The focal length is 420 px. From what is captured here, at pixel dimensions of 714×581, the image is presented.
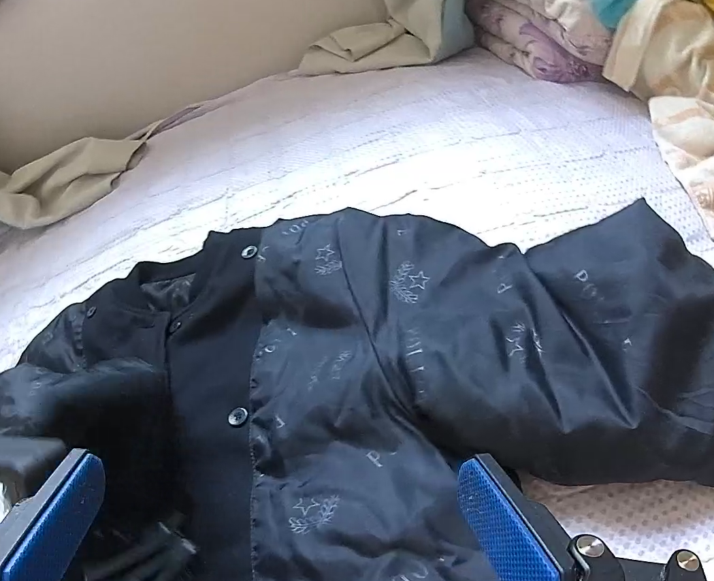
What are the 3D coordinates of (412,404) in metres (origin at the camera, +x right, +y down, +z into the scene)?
(0.033, 0.063, 0.229)

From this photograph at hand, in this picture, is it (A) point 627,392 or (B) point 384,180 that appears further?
(B) point 384,180

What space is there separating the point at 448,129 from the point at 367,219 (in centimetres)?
21.4

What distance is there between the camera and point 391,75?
630 mm

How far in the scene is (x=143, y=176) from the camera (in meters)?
0.641

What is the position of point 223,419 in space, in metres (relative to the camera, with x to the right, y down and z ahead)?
(-0.094, 0.092, 0.279)

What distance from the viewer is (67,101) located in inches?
27.20

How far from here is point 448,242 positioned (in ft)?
0.999

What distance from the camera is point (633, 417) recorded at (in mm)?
166

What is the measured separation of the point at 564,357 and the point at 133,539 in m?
0.246

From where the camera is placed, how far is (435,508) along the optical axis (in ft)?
0.628

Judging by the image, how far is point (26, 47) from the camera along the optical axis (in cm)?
56.6

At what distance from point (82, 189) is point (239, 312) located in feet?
1.876

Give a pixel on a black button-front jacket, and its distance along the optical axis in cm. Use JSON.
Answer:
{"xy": [324, 416], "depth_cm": 25.1}

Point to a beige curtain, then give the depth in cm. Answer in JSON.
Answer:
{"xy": [65, 171], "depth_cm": 68.7}

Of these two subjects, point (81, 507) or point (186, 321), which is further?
point (186, 321)

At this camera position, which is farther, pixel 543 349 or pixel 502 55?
pixel 502 55

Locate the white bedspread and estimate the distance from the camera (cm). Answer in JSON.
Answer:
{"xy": [419, 144], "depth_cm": 46.1}

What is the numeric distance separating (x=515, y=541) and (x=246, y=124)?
0.703m

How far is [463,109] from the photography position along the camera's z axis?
1.612 feet
